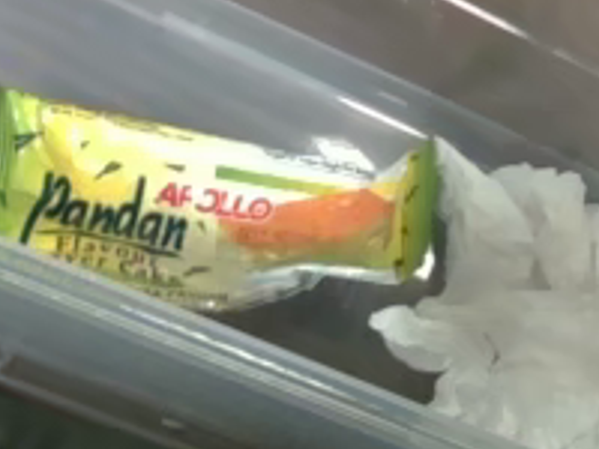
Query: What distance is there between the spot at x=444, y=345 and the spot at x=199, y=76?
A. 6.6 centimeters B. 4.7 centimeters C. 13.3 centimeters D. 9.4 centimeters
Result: C
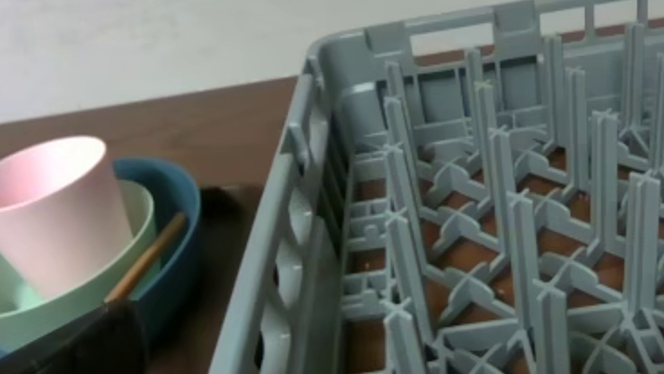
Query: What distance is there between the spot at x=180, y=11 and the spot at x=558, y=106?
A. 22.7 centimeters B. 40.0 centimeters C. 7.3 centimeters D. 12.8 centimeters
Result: B
